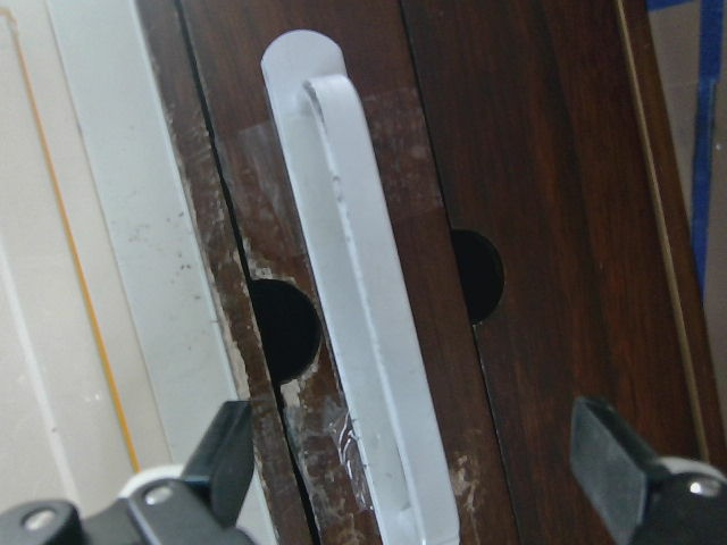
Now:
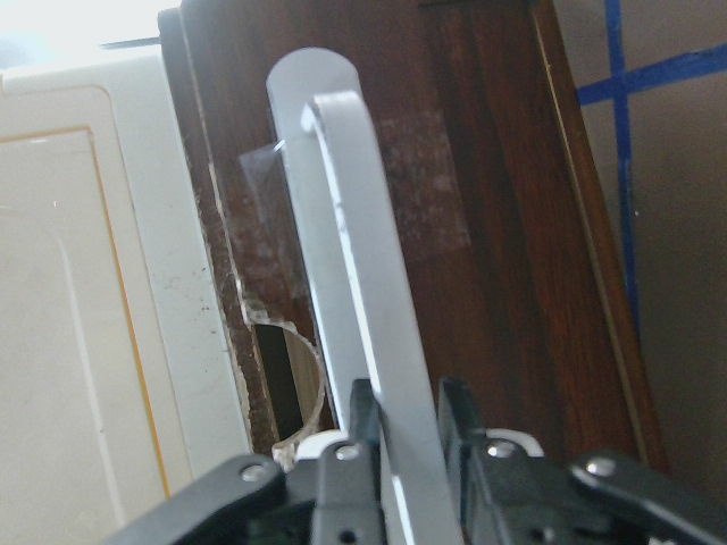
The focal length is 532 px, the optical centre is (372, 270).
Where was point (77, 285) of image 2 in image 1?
[6, 237]
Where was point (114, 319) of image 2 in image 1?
[61, 283]
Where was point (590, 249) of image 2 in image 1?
[653, 190]
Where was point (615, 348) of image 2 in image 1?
[675, 307]
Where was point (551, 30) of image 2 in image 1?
out of view
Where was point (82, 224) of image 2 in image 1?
[7, 152]
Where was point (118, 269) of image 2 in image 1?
[63, 215]
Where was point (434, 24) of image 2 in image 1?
out of view
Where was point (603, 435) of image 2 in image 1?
[659, 407]
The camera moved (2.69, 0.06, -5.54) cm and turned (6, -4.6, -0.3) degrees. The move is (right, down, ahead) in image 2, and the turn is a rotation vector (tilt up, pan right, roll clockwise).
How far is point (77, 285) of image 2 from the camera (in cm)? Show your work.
Same point in image 1: (6, 237)
Lens distortion: small
Corrected for the turn = (6, 237) rotated by (-6, 4.6, 0.3) degrees = (66, 291)
Parallax in x = 66 - 77 = -11 px
Pixels from centre = 66 - 372 = -306 px
Depth = (focal length * move right - pixels from centre * move ahead) / parallax = (532 * 2.69 - (-306) * (-5.54)) / (-11) = (1431.08 - 1695.24) / (-11) = -264.16 / (-11) = 24.0 cm
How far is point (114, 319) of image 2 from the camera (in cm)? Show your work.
Same point in image 1: (61, 283)
Lens distortion: small
Corrected for the turn = (61, 283) rotated by (-6, 4.6, 0.3) degrees = (114, 336)
Parallax in y = 336 - 319 = 17 px
Pixels from centre = 336 - 270 = 66 px
Depth = (focal length * move down - pixels from centre * move ahead) / parallax = (532 * 0.06 - 66 * (-5.54)) / 17 = (31.92 - (-365.64)) / 17 = 397.56 / 17 = 23.4 cm
